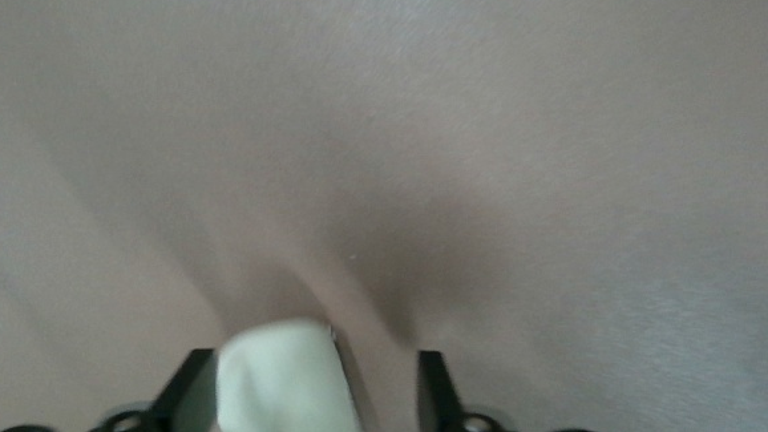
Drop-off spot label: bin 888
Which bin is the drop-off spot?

The drop-off spot is bin 888.

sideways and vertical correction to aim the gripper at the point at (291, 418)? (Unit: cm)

Left: 0.7 cm, down: 0.4 cm.

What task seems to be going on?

The gripper seems to be picking up or putting down a pale object.

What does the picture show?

A blurry close-up of a plain greyish-beige surface with a pale, whitish-green object at the bottom between two black gripper fingers.

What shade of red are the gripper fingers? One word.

Black

